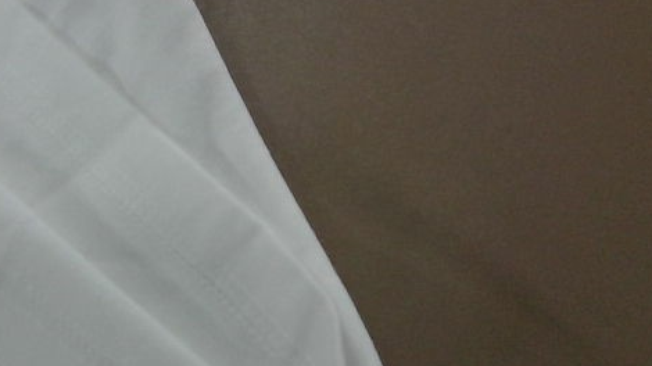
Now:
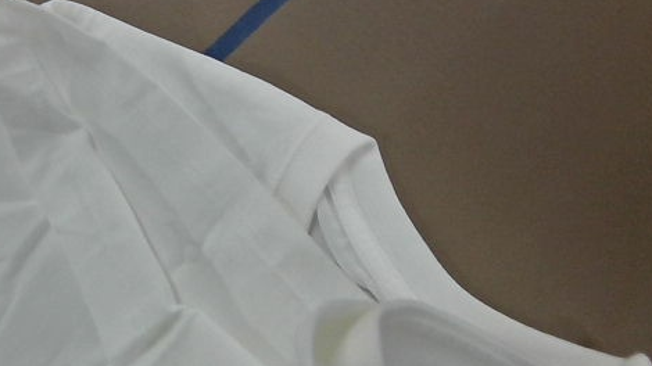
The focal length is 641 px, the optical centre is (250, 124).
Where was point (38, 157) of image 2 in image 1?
out of view
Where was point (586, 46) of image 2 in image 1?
out of view
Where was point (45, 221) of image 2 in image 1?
out of view
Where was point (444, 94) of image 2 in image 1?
out of view
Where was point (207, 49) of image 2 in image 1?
out of view
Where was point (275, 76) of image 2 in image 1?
out of view
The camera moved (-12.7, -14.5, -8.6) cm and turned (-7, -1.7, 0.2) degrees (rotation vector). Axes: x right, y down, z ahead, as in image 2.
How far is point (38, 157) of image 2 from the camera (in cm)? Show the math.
Match in image 1: out of view, so can't triangulate
Depth ≈ 31.5 cm
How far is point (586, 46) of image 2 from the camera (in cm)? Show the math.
Match in image 1: out of view, so can't triangulate
Depth ≈ 28.4 cm
